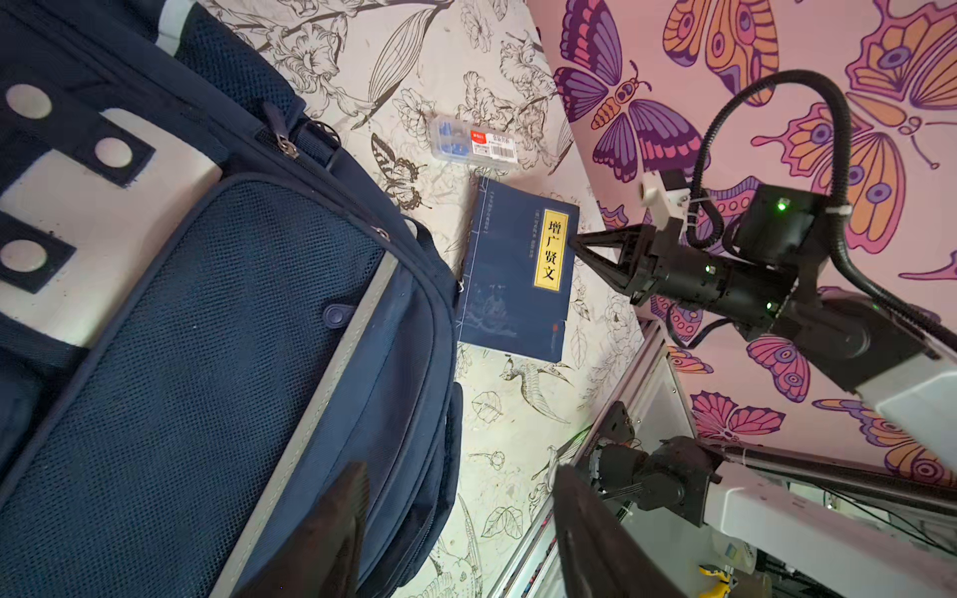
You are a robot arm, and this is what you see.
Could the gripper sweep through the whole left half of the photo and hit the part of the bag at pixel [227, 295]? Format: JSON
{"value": "yes"}

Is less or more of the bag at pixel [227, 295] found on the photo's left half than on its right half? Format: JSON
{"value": "more"}

